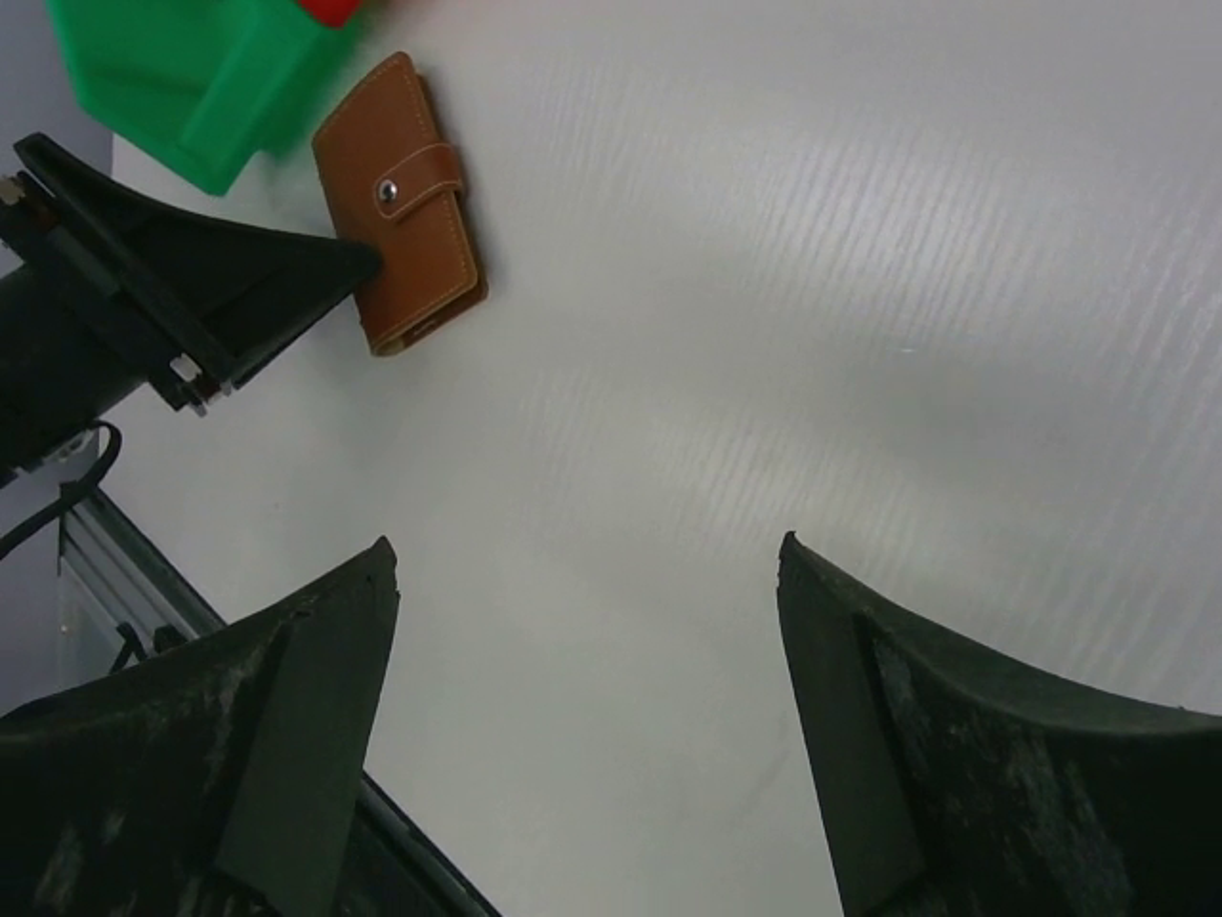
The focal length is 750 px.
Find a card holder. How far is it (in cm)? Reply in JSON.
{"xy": [388, 170], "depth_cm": 31.0}
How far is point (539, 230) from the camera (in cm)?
29.3
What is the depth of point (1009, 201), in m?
0.197
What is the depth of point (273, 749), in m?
0.093
